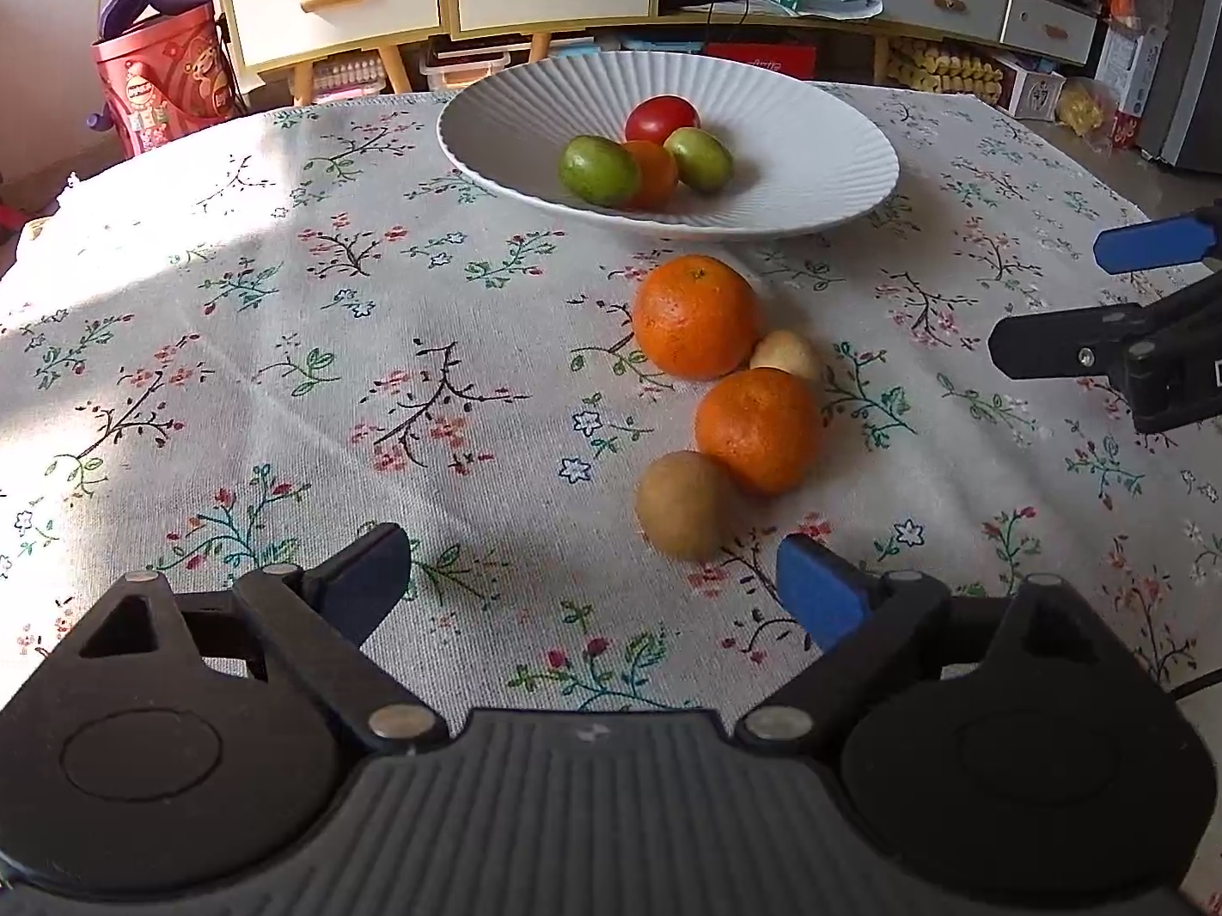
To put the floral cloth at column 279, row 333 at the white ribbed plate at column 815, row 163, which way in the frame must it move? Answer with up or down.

up

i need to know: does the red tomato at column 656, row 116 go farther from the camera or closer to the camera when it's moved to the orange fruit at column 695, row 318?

closer

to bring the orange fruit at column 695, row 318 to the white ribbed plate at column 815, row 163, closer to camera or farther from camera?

farther

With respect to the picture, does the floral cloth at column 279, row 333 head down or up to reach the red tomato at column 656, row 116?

up

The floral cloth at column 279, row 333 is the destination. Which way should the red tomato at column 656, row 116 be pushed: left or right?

left

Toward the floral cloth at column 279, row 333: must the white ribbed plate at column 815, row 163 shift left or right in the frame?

left

